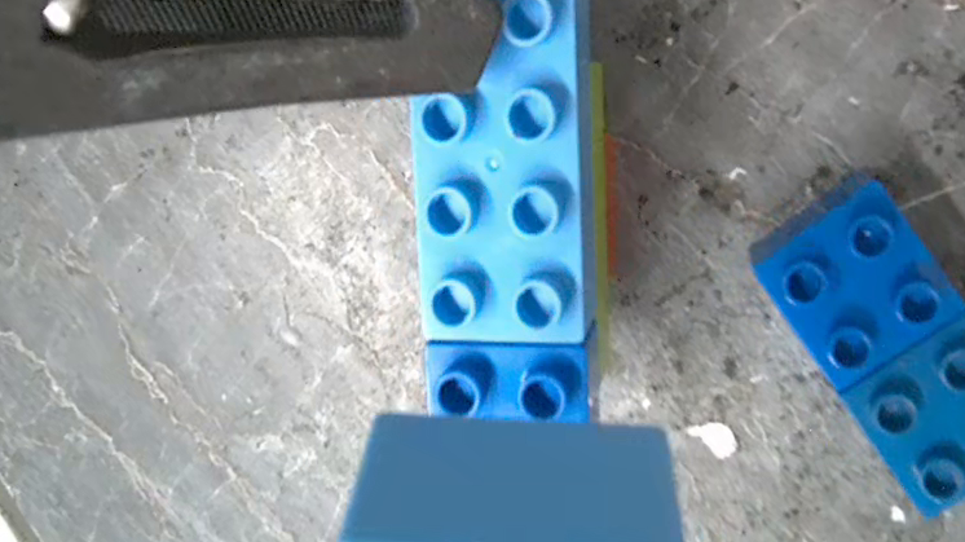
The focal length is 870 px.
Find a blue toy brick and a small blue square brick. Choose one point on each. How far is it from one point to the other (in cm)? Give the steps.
Blue toy brick: at (502, 144), depth ≈ 15.6 cm
Small blue square brick: at (484, 382), depth ≈ 16.3 cm
Offset in the image plane ≈ 4.1 cm
Depth offset = 16.3 − 15.6 = 0.7 cm
Straight-line distance = √(offset in the image plane² + depth offset²) = √(4.1² + 0.7²) = 4.2 cm
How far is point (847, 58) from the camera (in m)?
0.198
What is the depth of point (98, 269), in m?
0.249
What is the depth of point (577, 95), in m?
0.153
